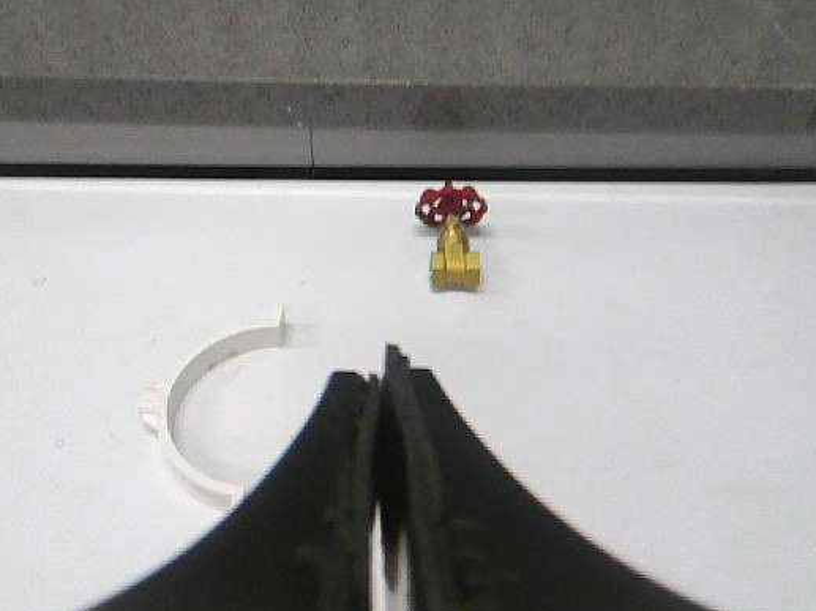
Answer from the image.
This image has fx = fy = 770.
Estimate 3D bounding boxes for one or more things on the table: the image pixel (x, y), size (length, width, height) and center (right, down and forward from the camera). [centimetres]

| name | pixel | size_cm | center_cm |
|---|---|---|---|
| brass valve with red handle | [449, 209] | [7.0, 4.9, 3.6] | [2.9, -4.6, 54.3] |

